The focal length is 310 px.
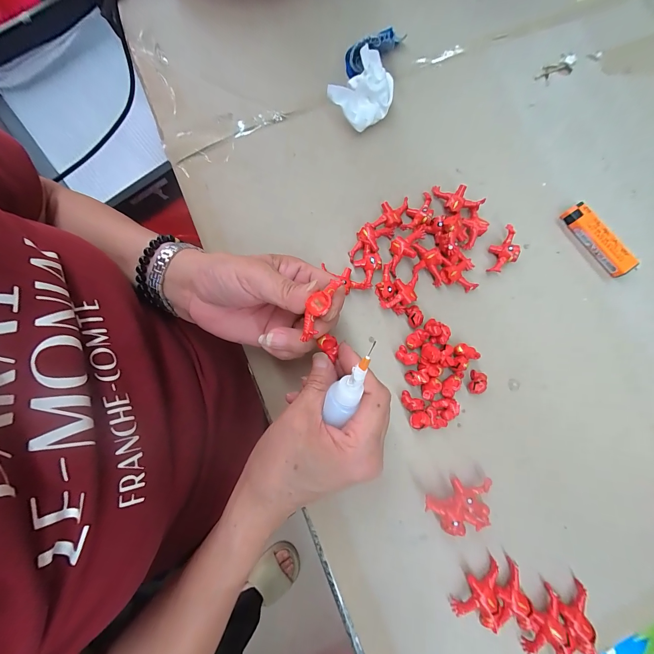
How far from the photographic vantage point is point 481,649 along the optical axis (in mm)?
243

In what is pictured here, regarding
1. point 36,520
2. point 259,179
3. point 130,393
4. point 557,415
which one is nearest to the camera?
point 36,520

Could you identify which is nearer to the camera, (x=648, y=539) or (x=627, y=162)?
(x=648, y=539)

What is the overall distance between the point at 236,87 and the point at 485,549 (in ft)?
1.670

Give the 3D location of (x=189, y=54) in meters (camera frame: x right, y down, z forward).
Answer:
(-0.155, -0.308, 0.347)

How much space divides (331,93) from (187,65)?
18.0 cm

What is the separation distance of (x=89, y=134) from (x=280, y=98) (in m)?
0.529

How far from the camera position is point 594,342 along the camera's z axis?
29.0 cm

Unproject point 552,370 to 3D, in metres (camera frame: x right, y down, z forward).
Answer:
(0.207, 0.040, 0.282)

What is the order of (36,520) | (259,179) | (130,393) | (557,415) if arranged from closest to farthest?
(36,520) → (130,393) → (557,415) → (259,179)

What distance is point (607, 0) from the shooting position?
0.379 metres

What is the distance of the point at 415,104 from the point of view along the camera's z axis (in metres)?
0.340

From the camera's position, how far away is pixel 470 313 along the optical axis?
0.961 ft

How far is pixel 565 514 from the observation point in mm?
261

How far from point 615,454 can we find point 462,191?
0.274m

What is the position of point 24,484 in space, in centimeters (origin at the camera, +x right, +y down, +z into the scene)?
(-15.0, 7.8, 15.3)

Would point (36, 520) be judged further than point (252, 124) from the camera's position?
No

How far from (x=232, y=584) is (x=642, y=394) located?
37.8 cm

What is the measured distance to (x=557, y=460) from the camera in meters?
0.269

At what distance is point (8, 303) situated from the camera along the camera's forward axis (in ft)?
0.534

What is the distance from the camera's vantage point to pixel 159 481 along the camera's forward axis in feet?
0.663

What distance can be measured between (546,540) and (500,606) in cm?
6.5

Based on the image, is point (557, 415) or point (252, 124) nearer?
point (557, 415)
